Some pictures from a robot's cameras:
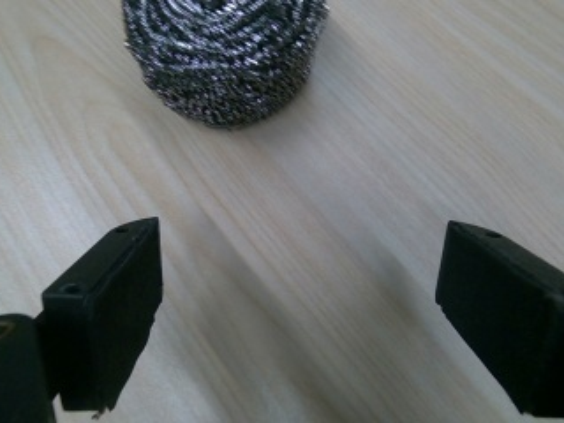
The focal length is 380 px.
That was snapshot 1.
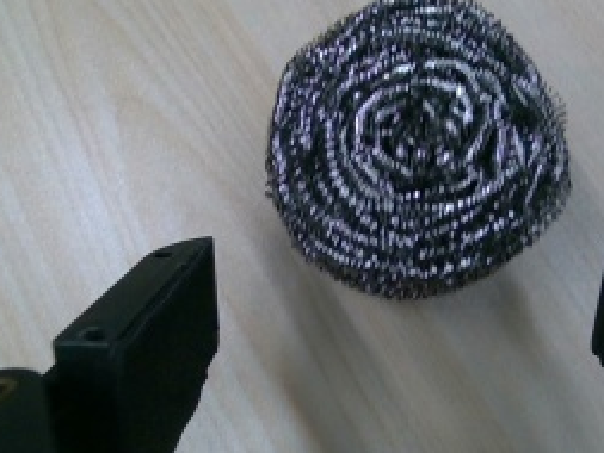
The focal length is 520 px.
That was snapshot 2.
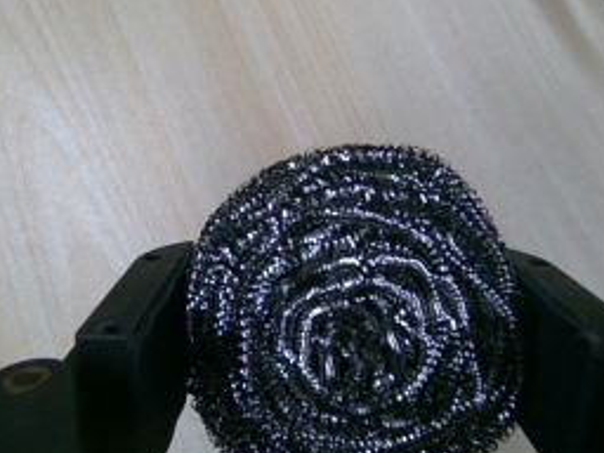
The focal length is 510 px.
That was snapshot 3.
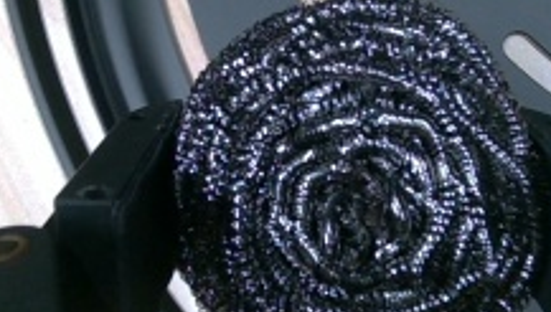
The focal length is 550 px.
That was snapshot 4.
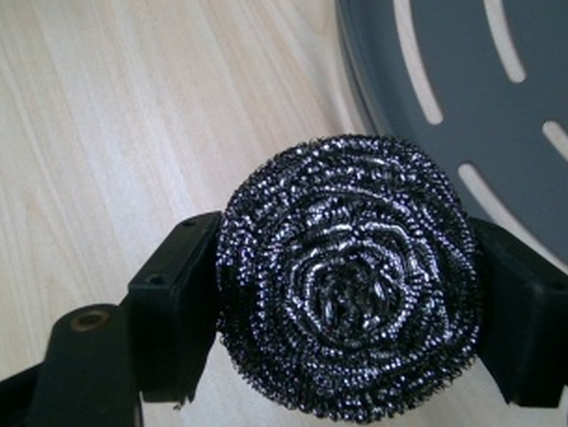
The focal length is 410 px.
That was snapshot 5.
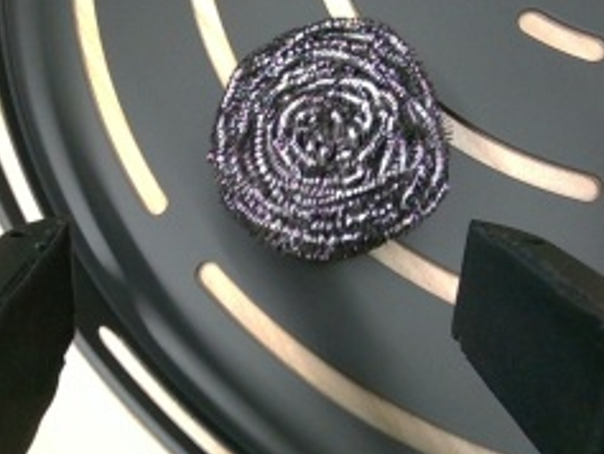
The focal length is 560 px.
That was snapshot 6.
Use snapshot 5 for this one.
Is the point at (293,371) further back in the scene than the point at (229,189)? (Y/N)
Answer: N
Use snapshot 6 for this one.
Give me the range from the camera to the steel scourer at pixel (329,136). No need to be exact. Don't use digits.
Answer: One hundred thirty millimetres
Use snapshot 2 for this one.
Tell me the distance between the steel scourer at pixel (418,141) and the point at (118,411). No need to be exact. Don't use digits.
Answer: Sixty-two millimetres
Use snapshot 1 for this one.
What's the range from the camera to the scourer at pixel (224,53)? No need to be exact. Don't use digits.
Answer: Ninety-nine millimetres
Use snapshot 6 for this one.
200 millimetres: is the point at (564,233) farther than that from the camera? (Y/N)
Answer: N
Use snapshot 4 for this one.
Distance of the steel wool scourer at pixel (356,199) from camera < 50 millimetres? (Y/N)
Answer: N
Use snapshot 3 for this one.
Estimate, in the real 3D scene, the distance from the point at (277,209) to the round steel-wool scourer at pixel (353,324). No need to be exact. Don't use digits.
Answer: Eighteen millimetres
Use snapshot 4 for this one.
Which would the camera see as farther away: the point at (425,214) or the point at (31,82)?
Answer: The point at (31,82)
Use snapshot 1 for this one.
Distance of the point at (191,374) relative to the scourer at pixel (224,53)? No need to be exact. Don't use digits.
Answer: Ninety-three millimetres
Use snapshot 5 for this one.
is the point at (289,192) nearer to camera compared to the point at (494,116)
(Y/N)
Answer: Y
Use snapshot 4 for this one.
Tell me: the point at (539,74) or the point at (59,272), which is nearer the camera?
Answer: The point at (59,272)
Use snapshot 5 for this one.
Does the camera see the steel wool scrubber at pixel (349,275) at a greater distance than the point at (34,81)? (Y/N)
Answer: N
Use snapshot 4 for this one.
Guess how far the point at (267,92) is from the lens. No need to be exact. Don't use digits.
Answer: Sixty-nine millimetres
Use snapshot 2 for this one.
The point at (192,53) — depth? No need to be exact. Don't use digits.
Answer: One hundred forty-three millimetres
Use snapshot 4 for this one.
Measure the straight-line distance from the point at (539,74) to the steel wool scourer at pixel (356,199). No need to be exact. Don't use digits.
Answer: One hundred nine millimetres
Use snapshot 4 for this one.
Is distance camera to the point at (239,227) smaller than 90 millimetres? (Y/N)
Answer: Y
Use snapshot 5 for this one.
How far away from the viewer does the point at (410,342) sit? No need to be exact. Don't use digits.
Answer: Sixty-three millimetres
